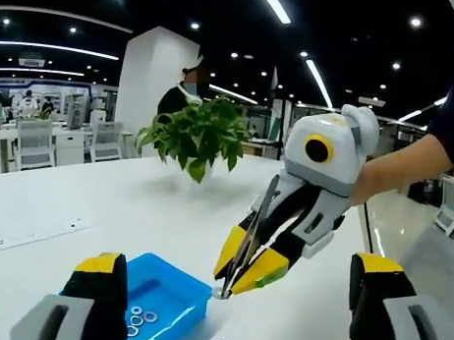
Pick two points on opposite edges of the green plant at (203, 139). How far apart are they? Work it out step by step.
Physical size ≈ 33.3 cm
Edge pixels: (159, 156), (244, 124)
Size in pixels = √((244 - 159)² + (156 - 124)²) = 91 px
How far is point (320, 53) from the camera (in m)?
3.46
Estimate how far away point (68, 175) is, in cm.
64.1
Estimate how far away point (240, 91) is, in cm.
554.8
